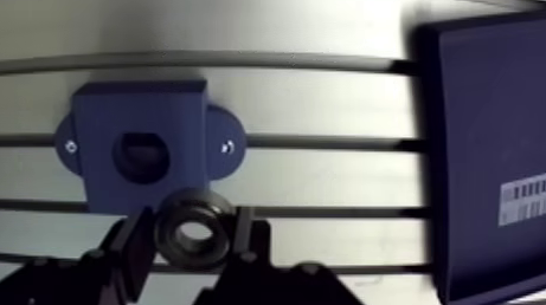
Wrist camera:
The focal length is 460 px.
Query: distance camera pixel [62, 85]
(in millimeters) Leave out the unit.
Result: 253
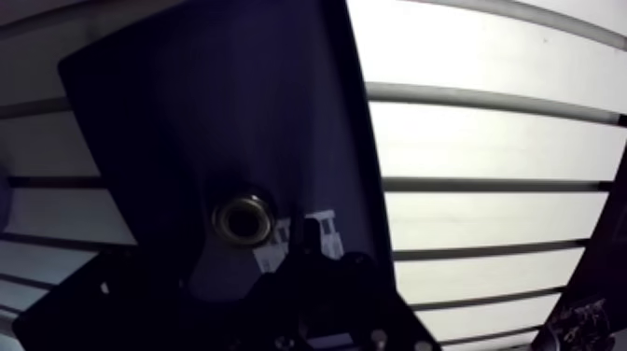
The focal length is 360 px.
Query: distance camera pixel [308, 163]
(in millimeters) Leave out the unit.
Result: 175
